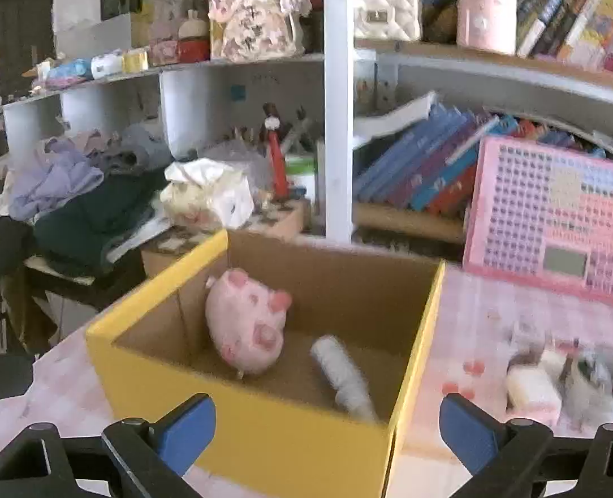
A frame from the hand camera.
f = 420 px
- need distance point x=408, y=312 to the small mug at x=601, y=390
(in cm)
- About 21.6 cm.
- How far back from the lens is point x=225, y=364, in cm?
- About 42.8 cm.
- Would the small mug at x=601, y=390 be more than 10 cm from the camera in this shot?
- Yes.
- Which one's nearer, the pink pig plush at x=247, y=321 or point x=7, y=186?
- The pink pig plush at x=247, y=321.
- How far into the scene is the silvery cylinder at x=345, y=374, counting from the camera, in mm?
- About 374 mm.
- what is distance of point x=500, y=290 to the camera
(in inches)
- About 22.4 in.
